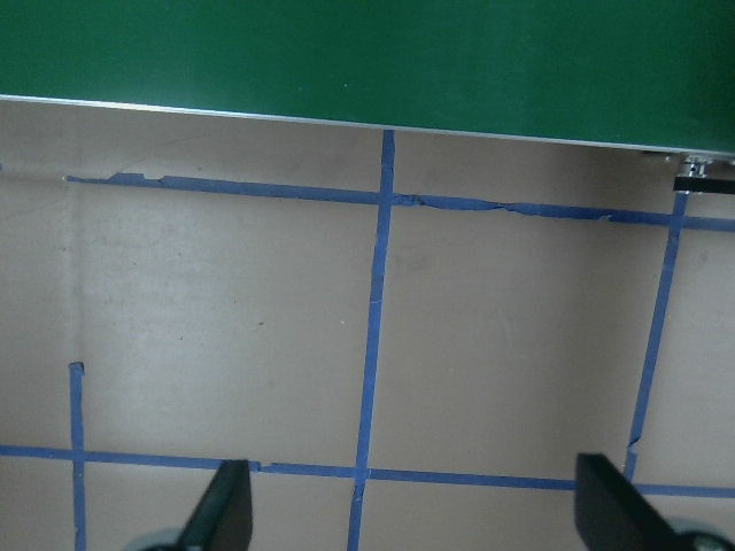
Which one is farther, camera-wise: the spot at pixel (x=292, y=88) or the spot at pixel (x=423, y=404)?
The spot at pixel (x=423, y=404)
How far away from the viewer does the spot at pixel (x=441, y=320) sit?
~44.6 centimeters
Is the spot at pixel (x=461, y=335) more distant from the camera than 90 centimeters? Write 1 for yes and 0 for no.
0
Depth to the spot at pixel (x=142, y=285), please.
~43.5 centimeters
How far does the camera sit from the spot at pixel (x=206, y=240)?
~42.9 centimeters
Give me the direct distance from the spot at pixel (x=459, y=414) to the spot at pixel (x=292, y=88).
~29.9 centimeters
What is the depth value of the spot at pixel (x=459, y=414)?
~46.2 centimeters
